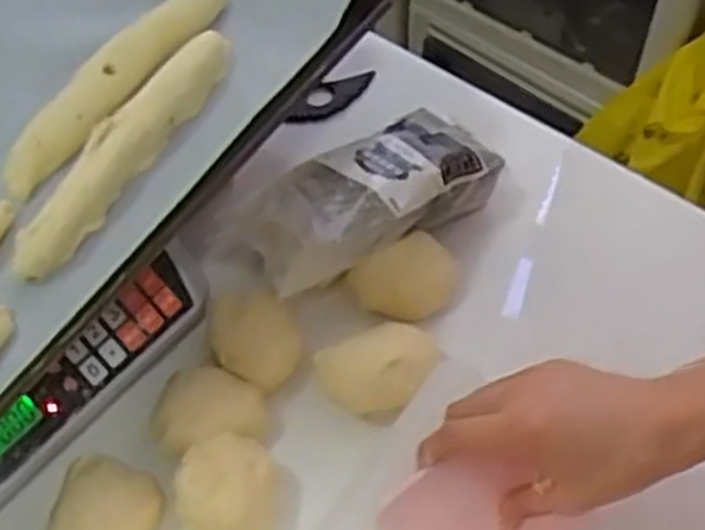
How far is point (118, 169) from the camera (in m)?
0.559
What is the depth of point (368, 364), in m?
0.566
